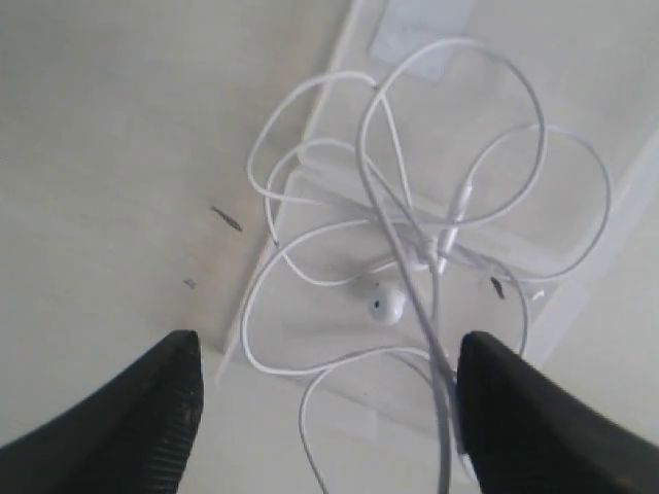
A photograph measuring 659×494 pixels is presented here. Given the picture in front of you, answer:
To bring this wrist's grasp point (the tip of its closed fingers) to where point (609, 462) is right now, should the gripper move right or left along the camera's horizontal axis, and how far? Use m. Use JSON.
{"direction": "right", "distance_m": 0.038}

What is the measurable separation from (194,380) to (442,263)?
114 millimetres

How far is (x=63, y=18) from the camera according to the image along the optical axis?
174mm

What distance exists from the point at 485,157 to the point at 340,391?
0.374ft

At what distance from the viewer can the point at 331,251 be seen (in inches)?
7.69

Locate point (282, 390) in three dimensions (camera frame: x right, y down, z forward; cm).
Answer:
(-2.0, 7.1, 22.0)

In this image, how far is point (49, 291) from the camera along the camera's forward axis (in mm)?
213

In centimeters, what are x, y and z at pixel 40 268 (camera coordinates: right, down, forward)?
(-11.7, 1.7, 20.9)

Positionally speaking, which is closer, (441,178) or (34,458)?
(34,458)

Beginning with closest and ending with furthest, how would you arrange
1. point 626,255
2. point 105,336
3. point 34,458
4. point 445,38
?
point 34,458 → point 445,38 → point 626,255 → point 105,336

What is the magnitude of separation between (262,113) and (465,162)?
0.074 m

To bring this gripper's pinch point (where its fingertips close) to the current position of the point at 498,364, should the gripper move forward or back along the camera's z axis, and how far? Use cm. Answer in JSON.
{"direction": "back", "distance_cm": 2.2}

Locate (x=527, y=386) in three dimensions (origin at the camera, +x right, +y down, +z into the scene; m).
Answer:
(0.035, 0.028, 0.091)

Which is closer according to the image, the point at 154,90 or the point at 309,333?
the point at 154,90

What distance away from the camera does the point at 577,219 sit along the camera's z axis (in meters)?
0.183

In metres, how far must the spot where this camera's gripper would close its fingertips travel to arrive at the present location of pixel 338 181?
0.081

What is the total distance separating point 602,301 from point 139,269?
18.1cm

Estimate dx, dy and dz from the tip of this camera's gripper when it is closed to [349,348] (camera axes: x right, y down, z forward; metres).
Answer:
(0.009, 0.018, 0.090)

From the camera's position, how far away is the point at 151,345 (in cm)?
21.8

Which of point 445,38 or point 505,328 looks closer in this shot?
point 445,38

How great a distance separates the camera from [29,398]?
234 mm

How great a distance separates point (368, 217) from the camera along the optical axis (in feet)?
0.622

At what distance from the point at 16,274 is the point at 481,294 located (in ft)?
0.617

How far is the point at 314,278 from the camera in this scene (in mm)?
200

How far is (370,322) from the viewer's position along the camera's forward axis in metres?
0.205

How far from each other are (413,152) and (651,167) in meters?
0.081

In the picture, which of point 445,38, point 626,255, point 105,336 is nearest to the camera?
point 445,38
